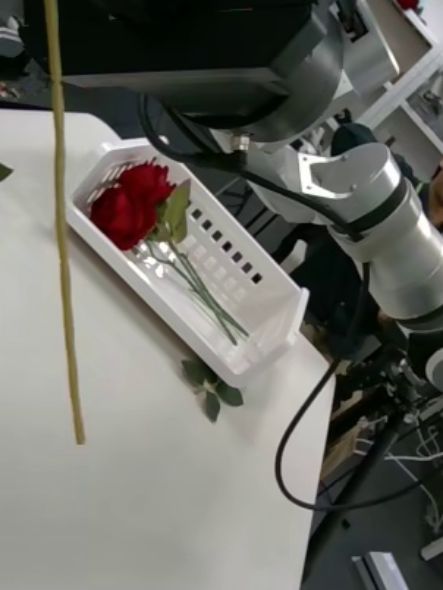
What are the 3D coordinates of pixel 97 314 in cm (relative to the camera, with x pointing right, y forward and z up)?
(-15.1, 71.2, -2.5)

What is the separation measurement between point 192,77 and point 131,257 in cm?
63.3

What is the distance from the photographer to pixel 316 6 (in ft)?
0.64

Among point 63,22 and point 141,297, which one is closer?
point 63,22

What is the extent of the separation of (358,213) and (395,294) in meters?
0.08

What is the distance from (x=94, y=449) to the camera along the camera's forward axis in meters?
0.55

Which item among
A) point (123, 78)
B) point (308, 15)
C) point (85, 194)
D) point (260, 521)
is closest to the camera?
point (308, 15)

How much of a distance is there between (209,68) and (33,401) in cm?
41.3

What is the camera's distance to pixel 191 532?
0.57m

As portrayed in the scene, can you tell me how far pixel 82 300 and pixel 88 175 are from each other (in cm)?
17.3

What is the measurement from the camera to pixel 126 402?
0.64 meters

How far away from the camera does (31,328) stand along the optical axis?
0.61m

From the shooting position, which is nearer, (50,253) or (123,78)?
(123,78)

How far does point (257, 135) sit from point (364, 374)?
38.49 inches

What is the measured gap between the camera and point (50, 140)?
3.110ft

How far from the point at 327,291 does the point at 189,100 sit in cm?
161.1

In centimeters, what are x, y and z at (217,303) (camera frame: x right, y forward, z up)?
(-0.6, 96.7, -1.5)

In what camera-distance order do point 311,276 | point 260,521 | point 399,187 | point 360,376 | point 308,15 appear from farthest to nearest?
point 311,276
point 360,376
point 260,521
point 399,187
point 308,15

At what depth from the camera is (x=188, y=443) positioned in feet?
2.19

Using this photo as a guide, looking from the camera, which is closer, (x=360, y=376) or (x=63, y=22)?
(x=63, y=22)

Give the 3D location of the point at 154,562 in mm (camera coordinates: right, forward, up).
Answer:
(-60, 508, -242)

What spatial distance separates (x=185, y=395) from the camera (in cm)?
73.0

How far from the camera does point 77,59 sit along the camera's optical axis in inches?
9.01
